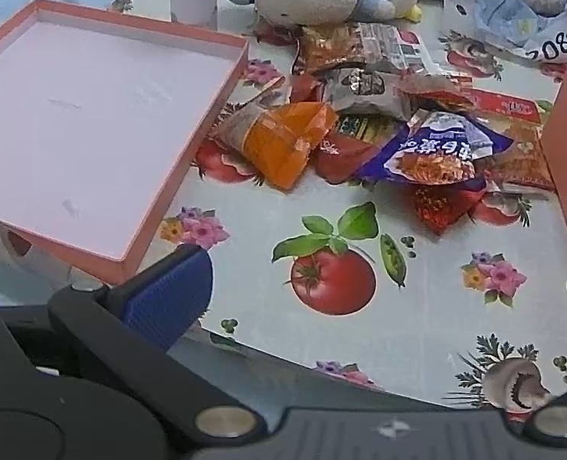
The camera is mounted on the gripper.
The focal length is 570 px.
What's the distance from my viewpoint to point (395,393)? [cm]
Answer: 40.6 cm
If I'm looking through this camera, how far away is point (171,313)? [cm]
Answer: 12.7 cm
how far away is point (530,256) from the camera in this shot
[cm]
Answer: 50.1 cm
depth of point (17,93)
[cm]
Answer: 60.4 cm
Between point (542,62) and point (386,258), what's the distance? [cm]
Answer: 44.6 cm
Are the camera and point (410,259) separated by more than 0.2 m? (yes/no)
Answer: Yes
